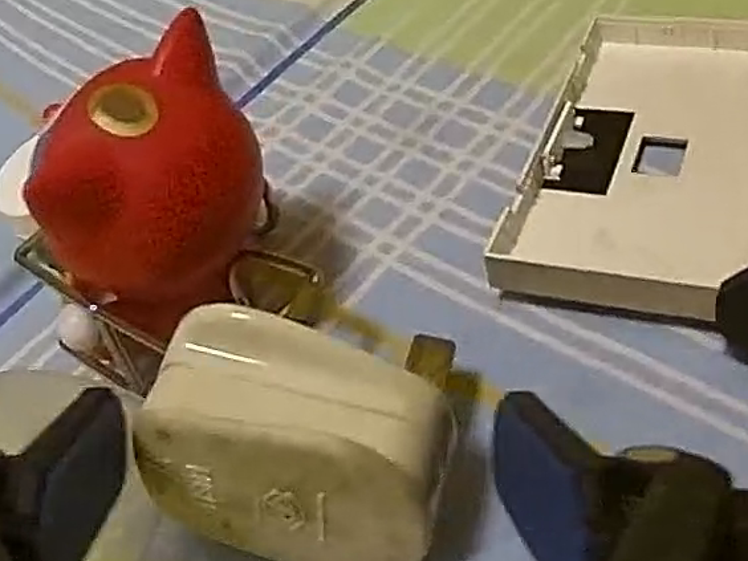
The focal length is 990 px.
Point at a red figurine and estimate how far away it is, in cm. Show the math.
Pixel: (142, 187)
Edges: (84, 82), (229, 272)
Span in the image = √((229 − 84)² + (272 − 82)²) = 239 px
Actual span ≈ 4.5 cm
Depth = focal length × actual span / span in the image = 990 × 4.5 / 239 = 18.6 cm
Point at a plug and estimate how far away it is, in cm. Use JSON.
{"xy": [293, 454], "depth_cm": 14.2}
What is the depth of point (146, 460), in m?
0.15
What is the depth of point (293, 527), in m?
0.15
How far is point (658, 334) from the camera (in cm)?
18.0
